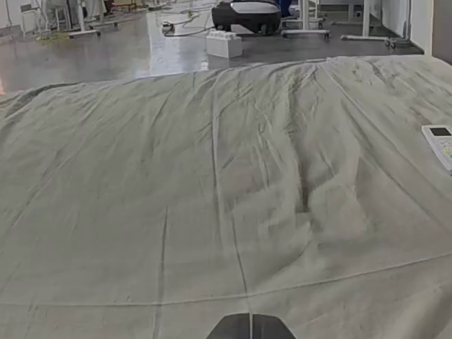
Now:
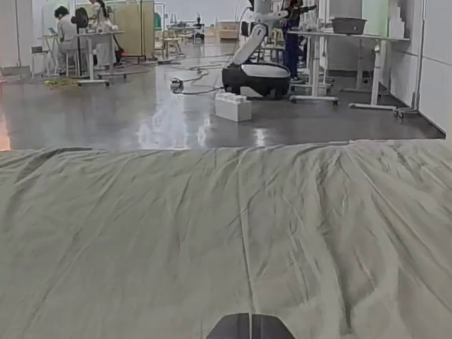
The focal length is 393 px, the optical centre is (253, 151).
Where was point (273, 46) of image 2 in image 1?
out of view
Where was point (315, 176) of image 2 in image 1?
[288, 87]
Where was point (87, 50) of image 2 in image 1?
[75, 3]
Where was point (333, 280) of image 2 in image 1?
[294, 169]
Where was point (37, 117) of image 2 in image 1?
[32, 73]
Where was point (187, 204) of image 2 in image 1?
[163, 117]
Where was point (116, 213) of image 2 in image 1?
[97, 130]
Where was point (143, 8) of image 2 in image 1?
out of view
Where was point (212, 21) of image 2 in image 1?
out of view
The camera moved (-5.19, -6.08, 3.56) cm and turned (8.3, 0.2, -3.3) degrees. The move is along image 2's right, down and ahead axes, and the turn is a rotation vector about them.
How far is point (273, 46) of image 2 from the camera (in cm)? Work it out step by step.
In image 1: out of view, so can't triangulate
Estimated depth ~ 442.8 cm
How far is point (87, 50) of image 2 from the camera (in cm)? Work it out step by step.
In image 1: (75, 3)
Lens distortion: too large to triangulate
Estimated depth ~ 569.0 cm
